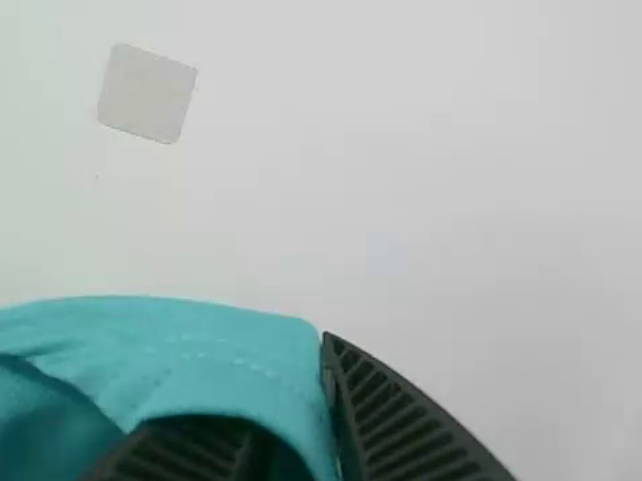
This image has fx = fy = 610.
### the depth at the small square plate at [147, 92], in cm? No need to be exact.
43cm

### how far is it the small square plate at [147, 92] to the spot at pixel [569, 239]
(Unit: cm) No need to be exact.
37cm

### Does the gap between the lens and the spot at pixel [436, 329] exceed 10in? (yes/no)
yes

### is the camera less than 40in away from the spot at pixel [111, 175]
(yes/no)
yes

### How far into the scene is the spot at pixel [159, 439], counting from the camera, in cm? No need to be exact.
9cm

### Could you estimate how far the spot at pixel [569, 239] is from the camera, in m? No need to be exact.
0.53m

